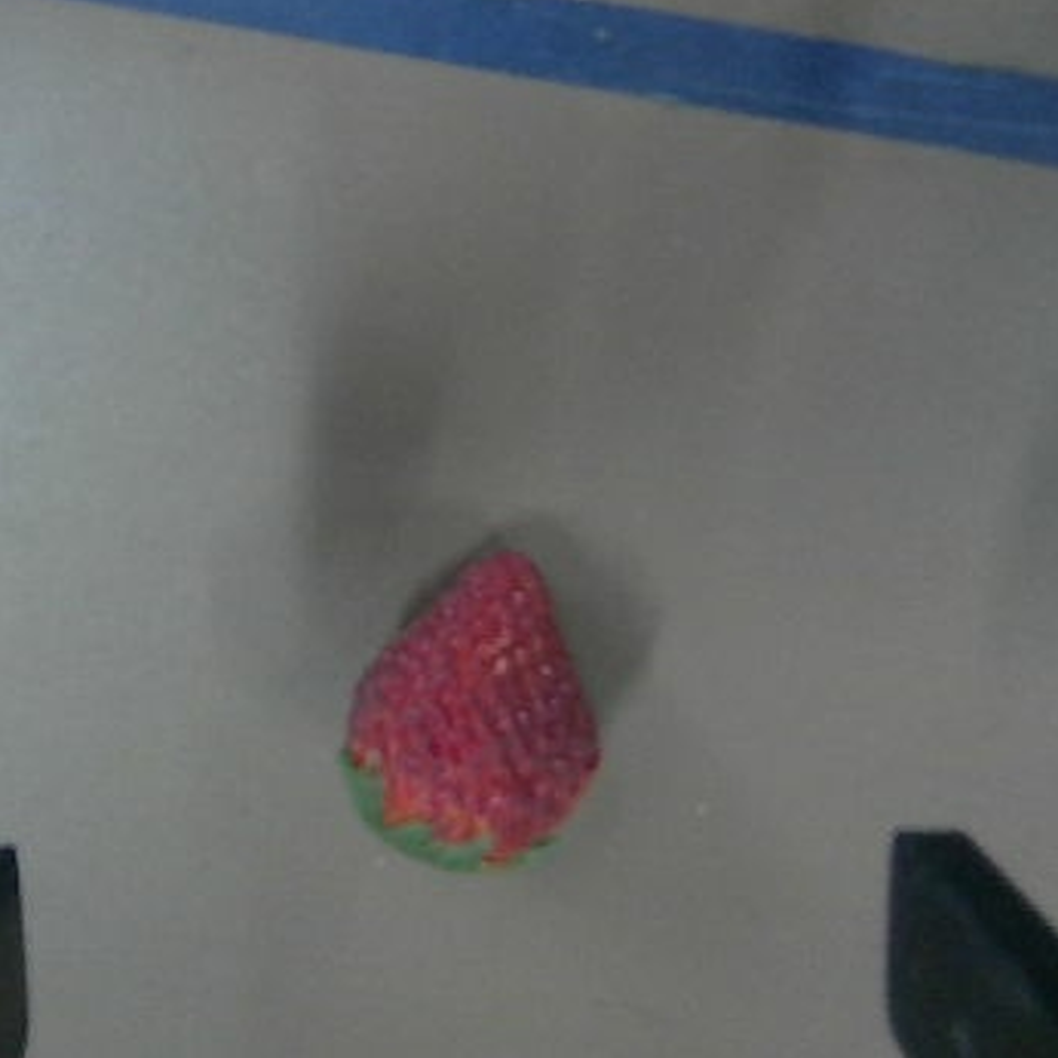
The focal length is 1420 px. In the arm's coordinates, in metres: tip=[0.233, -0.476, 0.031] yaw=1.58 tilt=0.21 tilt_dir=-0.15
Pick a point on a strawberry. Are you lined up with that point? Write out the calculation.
Strawberry: pixel (473, 740)
Spot straight below the gripper: (444, 818)
Error right in the image ≈ 0.003 m
Error up in the image ≈ 0.009 m
Image right, in the arm's axes = (cos(yaw), sin(yaw)) = (cos(1.58), sin(1.58)) = (-0.009, 1.000)
Image up, in the arm's axes = (-sin(yaw), cos(yaw)) = (-1.000, -0.009)
Move = error right × image right + error up × image up = 0.003 × (-0.009, 1.000) + 0.009 × (-1.000, -0.009) = (-0.009, 0.003) m
New position = tip + move = (0.233, -0.476) + (-0.009, 0.003) = (0.224, -0.473) m
Length of the move = √((-0.009)² + 0.003²) = 0.009 m
Lined up (within 0.02 m)? 0.009 < 0.02, so yes
